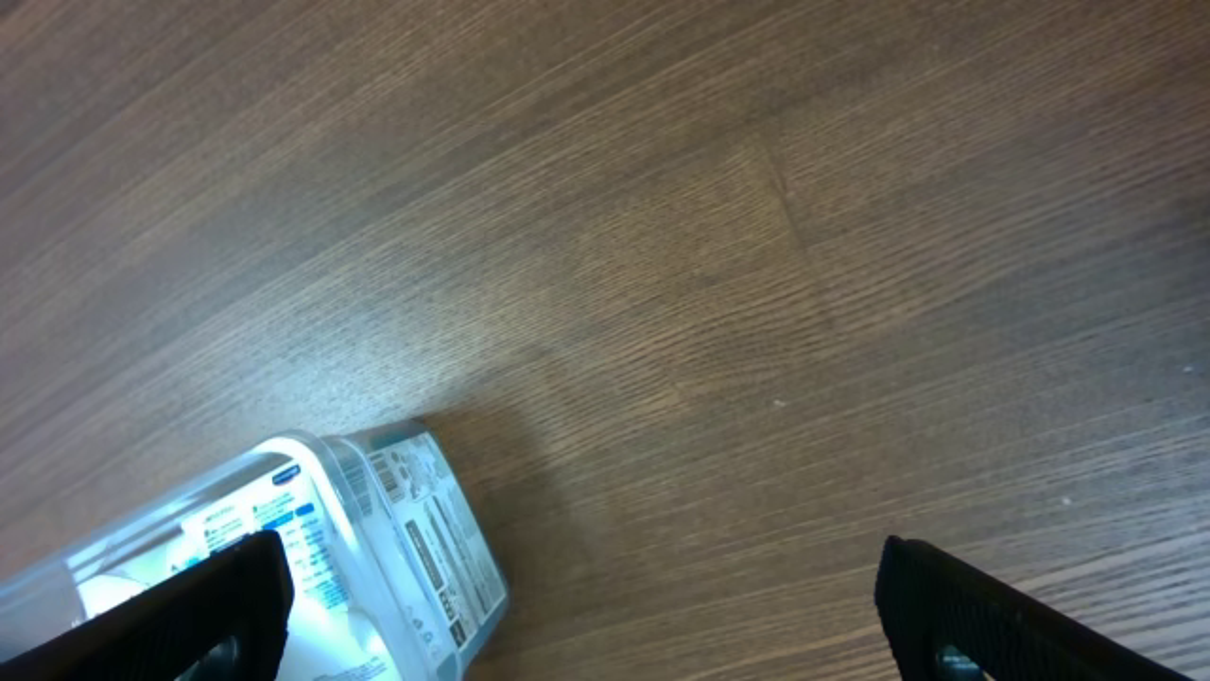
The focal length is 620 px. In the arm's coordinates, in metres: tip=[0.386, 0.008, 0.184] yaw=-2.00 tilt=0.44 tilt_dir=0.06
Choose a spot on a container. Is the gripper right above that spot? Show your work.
Container: pixel (401, 589)
Spot straight below the gripper: (694, 397)
Gap right in the image ≈ -0.106 m
Gap up in the image ≈ -0.068 m
Image right, in the arm's axes = (cos(yaw), sin(yaw)) = (cos(-2.00), sin(-2.00)) = (-0.416, -0.909)
Image up, in the arm's axes = (-sin(yaw), cos(yaw)) = (0.909, -0.416)
Move = gap right × image right + gap up × image up = -0.106 × (-0.416, -0.909) + (-0.068) × (0.909, -0.416) = (-0.018, 0.125) m
Target = tip + move = (0.386, 0.008) + (-0.018, 0.125) = (0.368, 0.133) m
Distance to move = √((-0.018)² + 0.125²) = 0.126 m
Lined up (within 0.02 m)? 0.126 ≥ 0.02, so no
